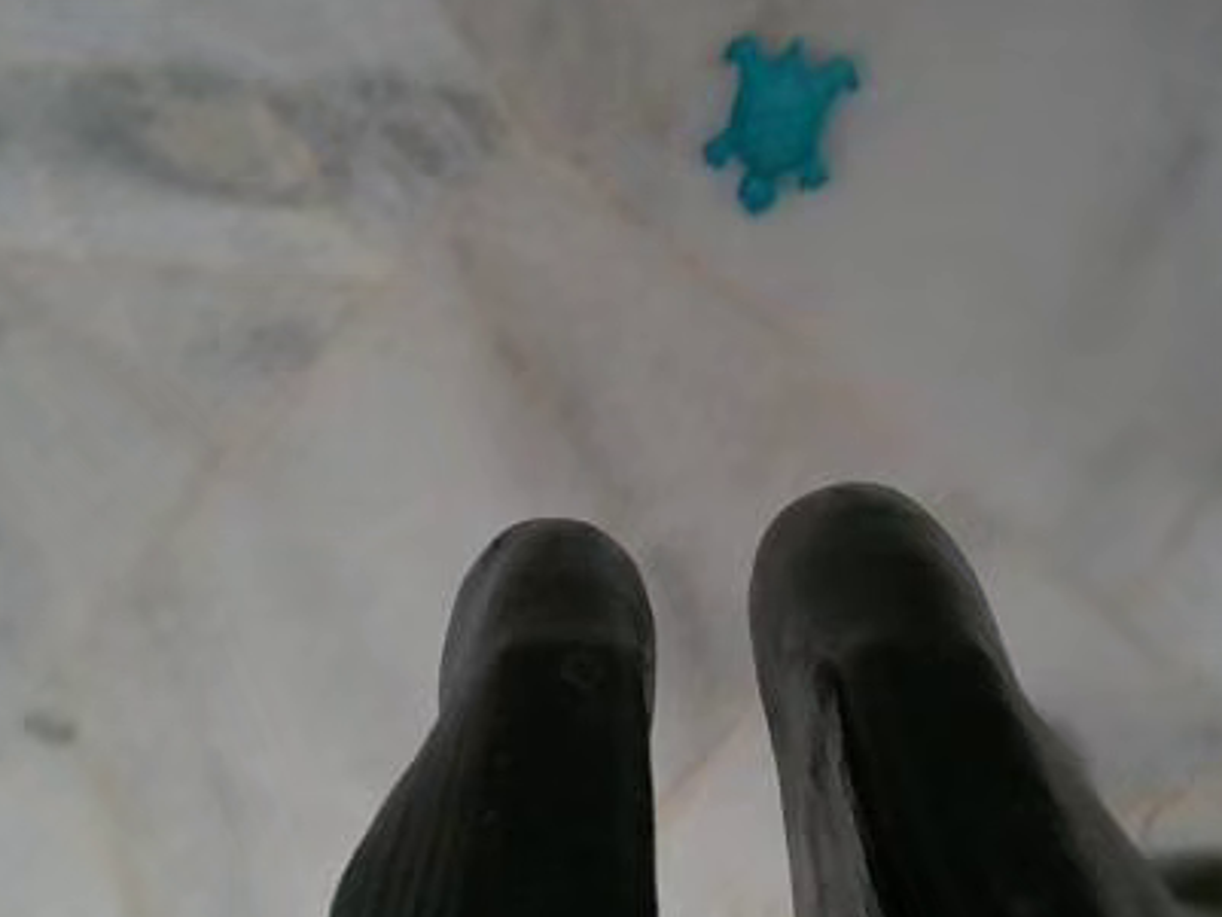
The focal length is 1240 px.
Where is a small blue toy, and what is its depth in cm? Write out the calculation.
Location: (781, 105)
Edge pixels: (761, 213), (797, 40)
Size in the image = √((797 − 761)² + (213 − 40)²) = 177 px
Real size ≈ 9.1 cm
Distance = focal length × real size ÷ size in the image = 1240 × 9.1 ÷ 177 = 63.8 cm
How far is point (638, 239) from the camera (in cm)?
66.5
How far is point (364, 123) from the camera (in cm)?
68.7
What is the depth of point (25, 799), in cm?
70.0
